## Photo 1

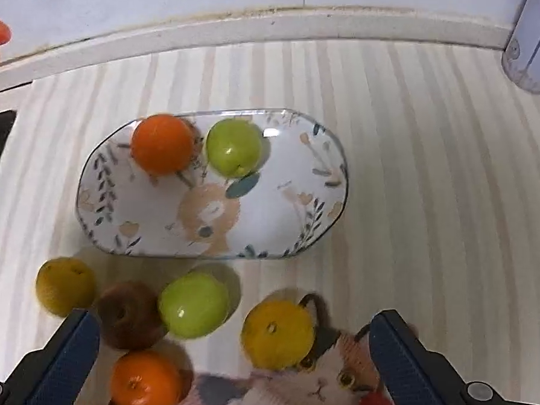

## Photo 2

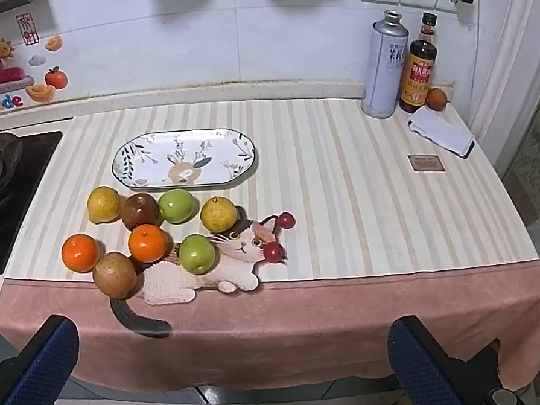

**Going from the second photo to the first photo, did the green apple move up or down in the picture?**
up

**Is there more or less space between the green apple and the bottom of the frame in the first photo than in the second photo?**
more

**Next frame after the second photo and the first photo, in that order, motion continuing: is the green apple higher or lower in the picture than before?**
higher

